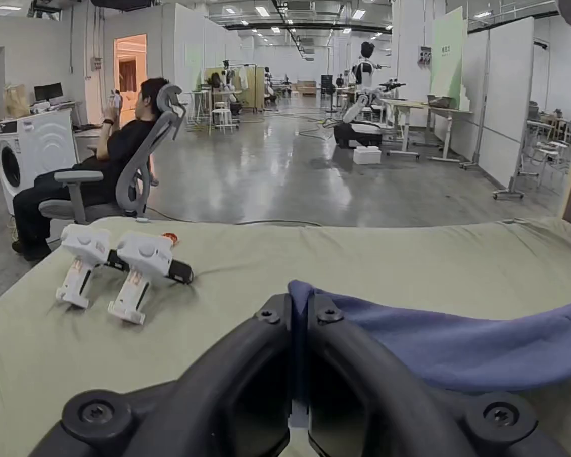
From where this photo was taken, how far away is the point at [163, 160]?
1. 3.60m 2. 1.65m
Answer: 1
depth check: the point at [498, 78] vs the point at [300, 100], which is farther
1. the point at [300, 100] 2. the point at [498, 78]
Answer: 1
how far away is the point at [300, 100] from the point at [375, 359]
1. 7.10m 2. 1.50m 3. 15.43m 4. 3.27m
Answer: 1
